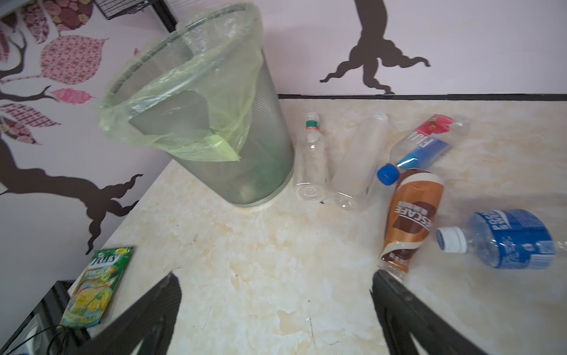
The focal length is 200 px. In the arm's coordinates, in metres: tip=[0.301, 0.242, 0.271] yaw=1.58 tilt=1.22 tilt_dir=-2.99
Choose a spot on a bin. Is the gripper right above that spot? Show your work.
Bin: at (215, 123)
Going straight down, the gripper lands at: (339, 331)
Error right in the picture ~ -0.085 m
Error up in the picture ~ 0.182 m
Picture right, in the arm's axes = (cos(yaw), sin(yaw)) = (cos(1.58), sin(1.58)) = (-0.009, 1.000)
Picture up, in the arm's axes = (-sin(yaw), cos(yaw)) = (-1.000, -0.009)
Move = error right * picture right + error up * picture up = -0.085 * (-0.009, 1.000) + 0.182 * (-1.000, -0.009) = (-0.181, -0.087) m
Target = tip + move = (0.301, 0.242) + (-0.181, -0.087) = (0.120, 0.155) m
Length of the move = sqrt((-0.181)**2 + (-0.087)**2) = 0.201 m
Lined up (within 0.02 m)? 0.201 >= 0.02, so no
